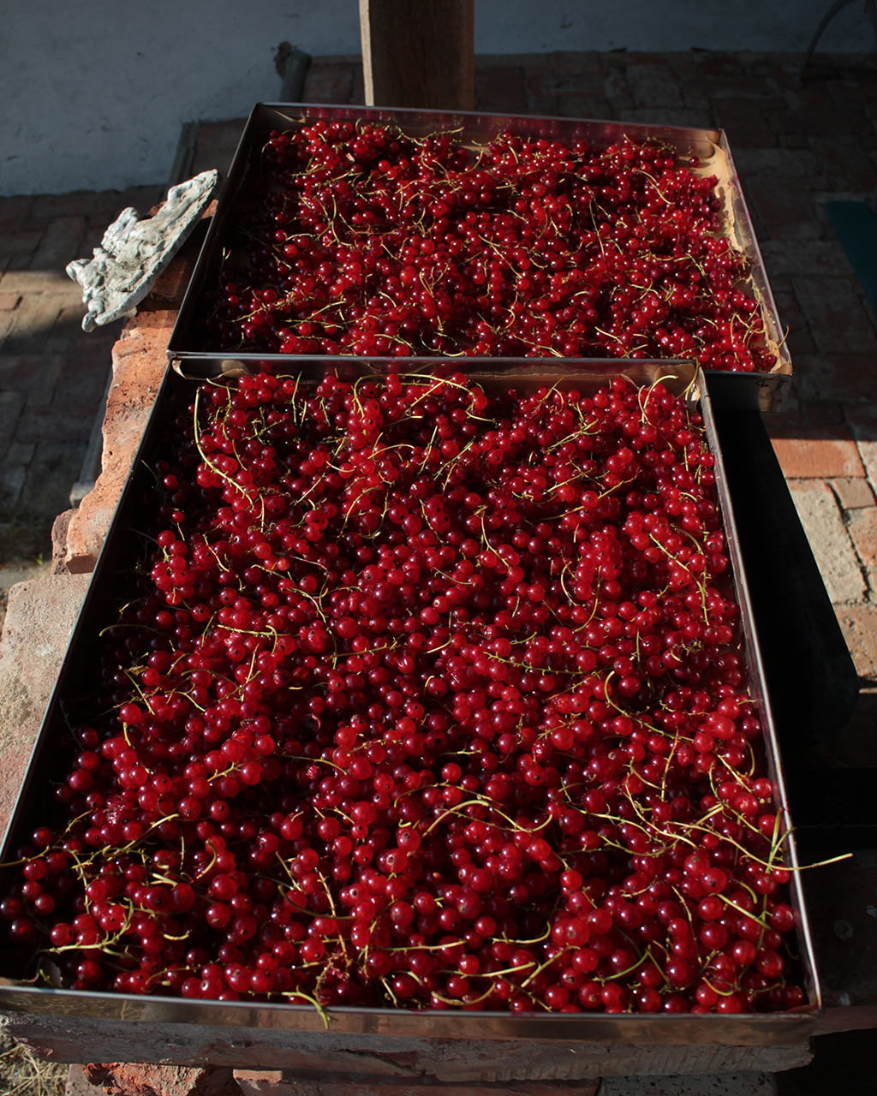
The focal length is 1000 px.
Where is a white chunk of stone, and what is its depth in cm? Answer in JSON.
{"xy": [138, 251], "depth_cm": 71.5}
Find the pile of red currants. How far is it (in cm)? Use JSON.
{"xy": [484, 253], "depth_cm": 67.9}
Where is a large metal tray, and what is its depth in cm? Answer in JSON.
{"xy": [484, 129], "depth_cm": 77.6}
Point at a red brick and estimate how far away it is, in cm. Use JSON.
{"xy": [122, 429], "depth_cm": 66.0}
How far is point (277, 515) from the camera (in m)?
0.551
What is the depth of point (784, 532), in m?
0.603
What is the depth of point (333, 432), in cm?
58.7
